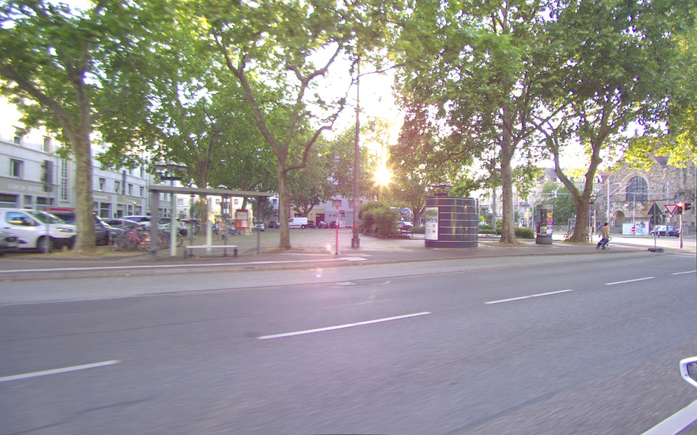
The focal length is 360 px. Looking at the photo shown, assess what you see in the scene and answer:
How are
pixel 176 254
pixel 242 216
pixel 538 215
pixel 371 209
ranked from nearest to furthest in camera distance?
pixel 176 254
pixel 242 216
pixel 538 215
pixel 371 209

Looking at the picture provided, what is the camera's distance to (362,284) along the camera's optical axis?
9.33m

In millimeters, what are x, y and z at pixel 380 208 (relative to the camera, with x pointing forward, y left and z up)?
(33889, -2777, 1046)

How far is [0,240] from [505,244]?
23.3 meters

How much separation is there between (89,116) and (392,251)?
45.5ft

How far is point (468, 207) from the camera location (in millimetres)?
19584

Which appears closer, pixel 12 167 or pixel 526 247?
pixel 526 247

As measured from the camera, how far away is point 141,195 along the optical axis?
59537 mm

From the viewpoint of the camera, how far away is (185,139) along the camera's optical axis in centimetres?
2931

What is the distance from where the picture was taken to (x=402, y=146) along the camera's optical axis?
24.1m

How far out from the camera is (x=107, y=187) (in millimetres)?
49276

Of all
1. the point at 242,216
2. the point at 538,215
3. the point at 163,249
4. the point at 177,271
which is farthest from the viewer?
the point at 538,215

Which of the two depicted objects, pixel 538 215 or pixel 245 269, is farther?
pixel 538 215

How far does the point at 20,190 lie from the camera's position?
34.2 meters

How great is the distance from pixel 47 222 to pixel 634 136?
37.7 meters

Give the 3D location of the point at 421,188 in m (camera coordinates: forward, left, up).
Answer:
(61.67, -12.12, 5.31)

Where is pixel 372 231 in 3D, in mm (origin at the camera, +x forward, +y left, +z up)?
(30004, -1795, -955)

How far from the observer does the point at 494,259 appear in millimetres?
15533

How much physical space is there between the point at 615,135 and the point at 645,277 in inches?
995

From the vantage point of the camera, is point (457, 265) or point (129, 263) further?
point (457, 265)

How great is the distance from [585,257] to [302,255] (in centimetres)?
1300

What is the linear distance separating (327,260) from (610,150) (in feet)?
104

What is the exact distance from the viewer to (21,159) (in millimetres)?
34294
